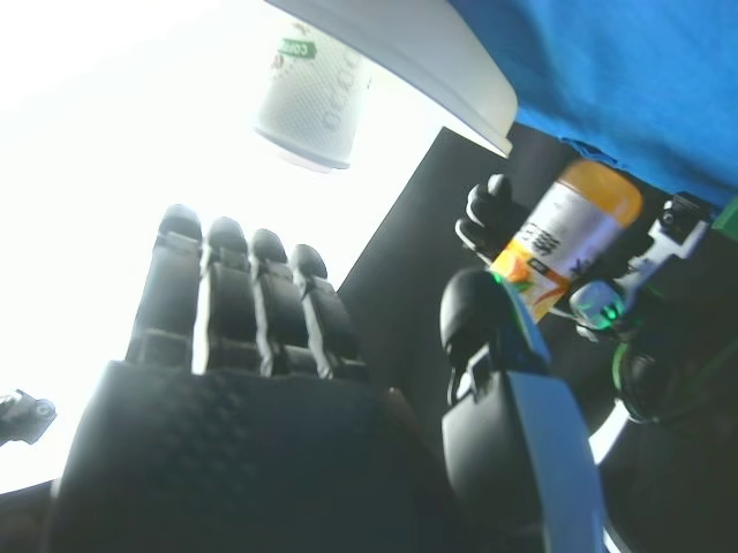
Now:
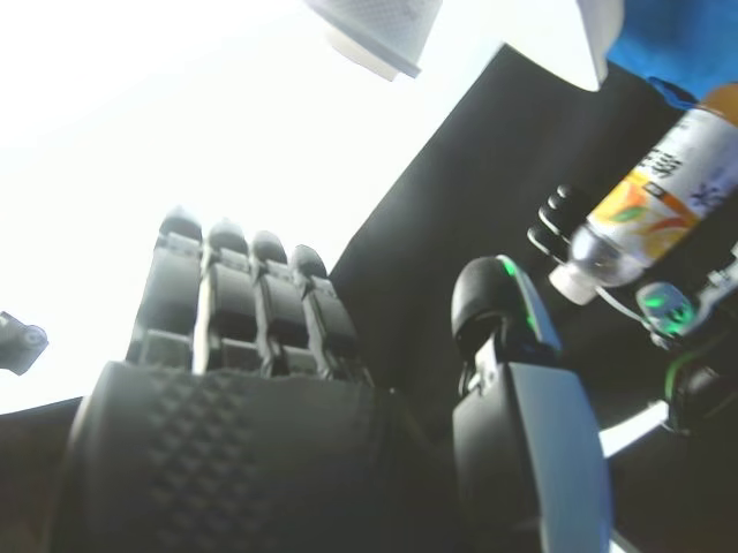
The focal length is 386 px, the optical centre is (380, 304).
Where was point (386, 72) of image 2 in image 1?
[322, 169]
